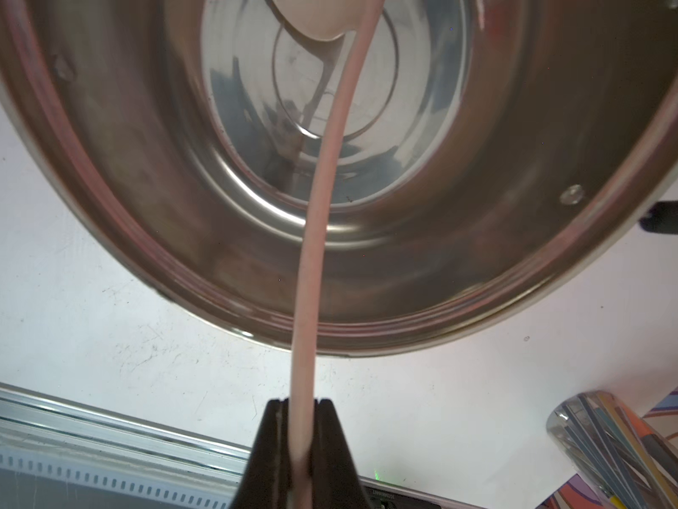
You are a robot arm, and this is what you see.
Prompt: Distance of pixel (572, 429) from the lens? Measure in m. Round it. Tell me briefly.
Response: Close to 0.35 m.

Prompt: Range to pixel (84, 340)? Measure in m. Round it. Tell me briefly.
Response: Roughly 0.25 m.

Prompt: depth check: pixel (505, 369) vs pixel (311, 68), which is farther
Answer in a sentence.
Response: It would be pixel (505, 369).

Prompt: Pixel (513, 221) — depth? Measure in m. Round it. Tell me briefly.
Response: Approximately 0.16 m.

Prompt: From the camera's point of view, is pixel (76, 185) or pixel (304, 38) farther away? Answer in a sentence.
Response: I think pixel (304, 38).

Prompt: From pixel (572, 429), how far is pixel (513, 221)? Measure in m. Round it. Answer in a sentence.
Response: I get 0.32 m.

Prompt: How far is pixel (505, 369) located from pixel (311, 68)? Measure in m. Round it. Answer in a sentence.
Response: They're about 0.34 m apart.

